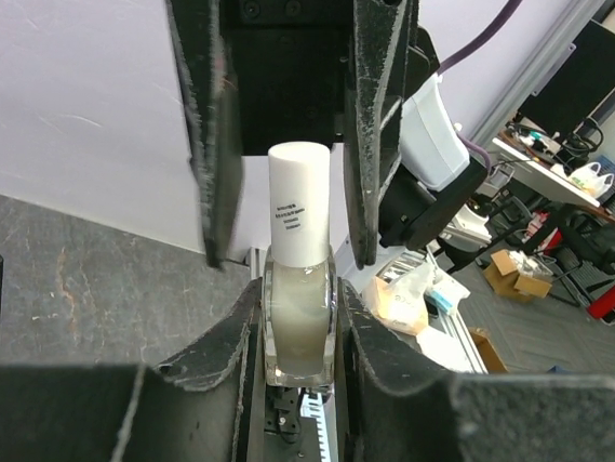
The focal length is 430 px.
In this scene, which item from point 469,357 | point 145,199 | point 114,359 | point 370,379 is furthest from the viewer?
point 469,357

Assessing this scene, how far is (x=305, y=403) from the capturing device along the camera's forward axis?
2.287ft

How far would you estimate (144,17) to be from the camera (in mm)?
630

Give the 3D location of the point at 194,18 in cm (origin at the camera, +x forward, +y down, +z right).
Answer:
(12.6, -6.3, -3.4)

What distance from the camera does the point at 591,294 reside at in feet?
10.899

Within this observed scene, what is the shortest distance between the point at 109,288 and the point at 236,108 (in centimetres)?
62.2

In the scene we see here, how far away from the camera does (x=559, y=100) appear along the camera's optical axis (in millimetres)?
877

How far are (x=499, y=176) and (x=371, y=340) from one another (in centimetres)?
108.5

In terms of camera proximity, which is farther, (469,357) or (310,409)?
(469,357)

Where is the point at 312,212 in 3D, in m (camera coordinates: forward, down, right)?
(0.106, -0.005, 0.001)

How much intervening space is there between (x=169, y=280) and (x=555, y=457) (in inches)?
30.67

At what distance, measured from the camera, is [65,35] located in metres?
0.634

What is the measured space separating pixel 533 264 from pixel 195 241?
2826 millimetres

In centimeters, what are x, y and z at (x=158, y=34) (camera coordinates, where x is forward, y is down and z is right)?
(64.5, -30.1, -22.9)

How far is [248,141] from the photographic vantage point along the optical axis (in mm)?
178

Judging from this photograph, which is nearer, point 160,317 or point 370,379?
point 370,379

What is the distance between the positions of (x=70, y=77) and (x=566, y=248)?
367.5 cm

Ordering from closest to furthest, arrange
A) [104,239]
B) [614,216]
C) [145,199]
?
[104,239]
[145,199]
[614,216]

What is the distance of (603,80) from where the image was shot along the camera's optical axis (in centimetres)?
84.3

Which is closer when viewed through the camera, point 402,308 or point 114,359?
point 114,359

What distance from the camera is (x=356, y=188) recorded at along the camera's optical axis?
0.402ft

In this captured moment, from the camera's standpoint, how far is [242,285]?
0.838 metres

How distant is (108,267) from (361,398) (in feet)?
2.399
